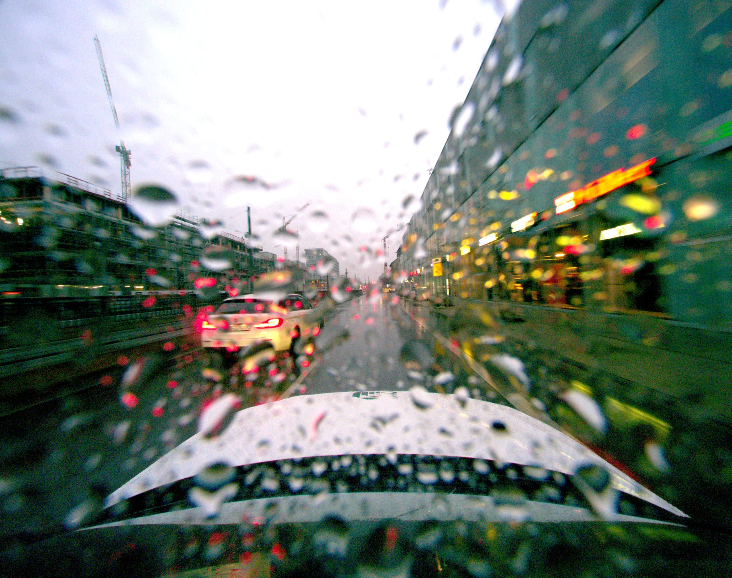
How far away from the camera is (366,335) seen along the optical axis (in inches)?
360

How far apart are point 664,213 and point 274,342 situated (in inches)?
438

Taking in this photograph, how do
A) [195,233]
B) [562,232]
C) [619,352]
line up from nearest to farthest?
[619,352] < [562,232] < [195,233]

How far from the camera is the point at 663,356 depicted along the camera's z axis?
512 cm

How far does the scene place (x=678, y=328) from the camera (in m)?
7.45

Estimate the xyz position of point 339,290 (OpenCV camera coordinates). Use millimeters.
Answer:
(-3996, 422, 34328)

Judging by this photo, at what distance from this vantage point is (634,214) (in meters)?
12.6

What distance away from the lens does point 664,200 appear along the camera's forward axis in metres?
7.87

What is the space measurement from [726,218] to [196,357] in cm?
1201

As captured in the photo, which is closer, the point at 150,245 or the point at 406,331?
the point at 406,331

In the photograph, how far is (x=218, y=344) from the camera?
15.8 feet

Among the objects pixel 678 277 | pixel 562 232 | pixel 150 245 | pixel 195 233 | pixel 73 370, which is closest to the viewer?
pixel 73 370

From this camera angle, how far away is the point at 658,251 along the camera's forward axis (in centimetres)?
802

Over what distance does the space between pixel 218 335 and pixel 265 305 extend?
0.92 m

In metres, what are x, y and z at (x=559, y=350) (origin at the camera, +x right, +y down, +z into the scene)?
(4.15, 1.37, 6.03)

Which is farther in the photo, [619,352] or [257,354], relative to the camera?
[619,352]

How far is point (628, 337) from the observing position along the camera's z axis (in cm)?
668

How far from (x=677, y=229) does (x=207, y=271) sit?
1183cm

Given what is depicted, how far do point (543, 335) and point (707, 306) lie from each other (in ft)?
13.1

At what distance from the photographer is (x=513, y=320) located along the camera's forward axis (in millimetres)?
10826

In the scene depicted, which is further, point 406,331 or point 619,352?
point 406,331

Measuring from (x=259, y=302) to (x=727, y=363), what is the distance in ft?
26.6

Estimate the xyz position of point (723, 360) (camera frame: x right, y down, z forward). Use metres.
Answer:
(5.99, 1.22, 4.66)
